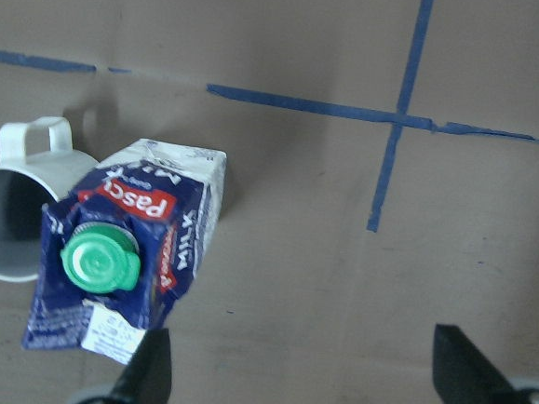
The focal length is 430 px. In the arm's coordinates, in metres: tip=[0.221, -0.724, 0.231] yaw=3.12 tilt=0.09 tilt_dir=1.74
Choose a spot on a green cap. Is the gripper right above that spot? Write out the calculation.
Green cap: at (101, 259)
Where the gripper would land: (278, 199)
Error right in the image ≈ -0.090 m
Error up in the image ≈ 0.015 m (measured parallel to the ground, though from here the point appears below the landing spot)
Image right, in the arm's axes = (cos(yaw), sin(yaw)) = (cos(3.12), sin(3.12)) = (-1.000, 0.022)
Image up, in the arm's axes = (-sin(yaw), cos(yaw)) = (-0.022, -1.000)
Move = error right × image right + error up × image up = -0.090 × (-1.000, 0.022) + 0.015 × (-0.022, -1.000) = (0.090, -0.017) m
Target = tip + move = (0.221, -0.724) + (0.090, -0.017) = (0.311, -0.741) m
Length of the move = √(0.090² + (-0.017)²) = 0.092 m
Lined up (within 0.02 m)? 0.092 ≥ 0.02, so no
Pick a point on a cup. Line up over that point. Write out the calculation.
Cup: at (9, 190)
Where the gripper would land: (278, 199)
Error right in the image ≈ -0.206 m
Error up in the image ≈ 0.024 m
Image right, in the arm's axes = (cos(yaw), sin(yaw)) = (cos(3.12), sin(3.12)) = (-1.000, 0.022)
Image up, in the arm's axes = (-sin(yaw), cos(yaw)) = (-0.022, -1.000)
Move = error right × image right + error up × image up = -0.206 × (-1.000, 0.022) + 0.024 × (-0.022, -1.000) = (0.205, -0.029) m
Target = tip + move = (0.221, -0.724) + (0.205, -0.029) = (0.426, -0.753) m
Length of the move = √(0.205² + (-0.029)²) = 0.207 m
Lined up before moving (within 0.02 m)? 0.207 ≥ 0.02, so no
